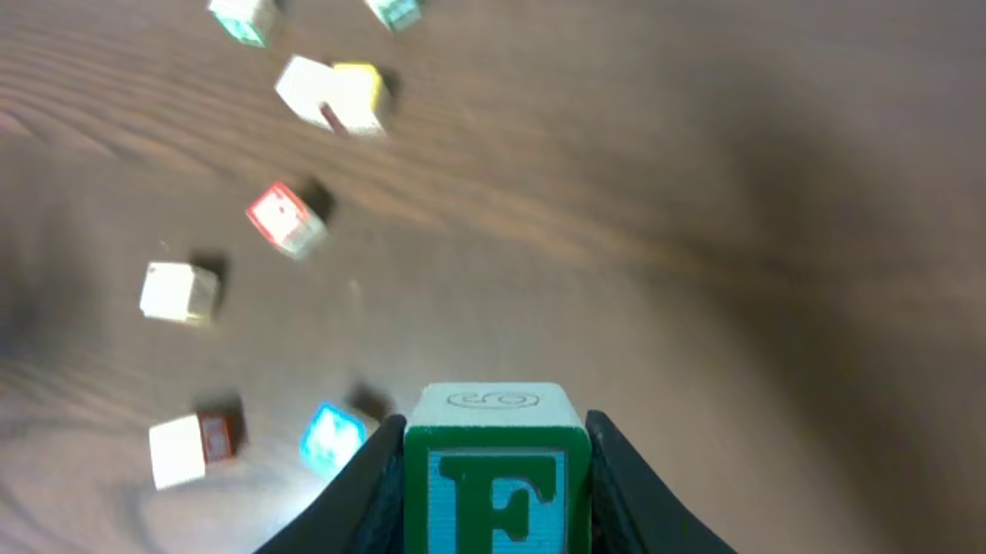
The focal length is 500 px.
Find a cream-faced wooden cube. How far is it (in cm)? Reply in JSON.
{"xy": [179, 294], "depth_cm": 30.9}
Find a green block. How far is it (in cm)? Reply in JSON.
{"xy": [498, 451], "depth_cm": 7.8}
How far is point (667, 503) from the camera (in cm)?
6.2
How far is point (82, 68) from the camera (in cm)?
39.4
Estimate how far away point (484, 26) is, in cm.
36.6
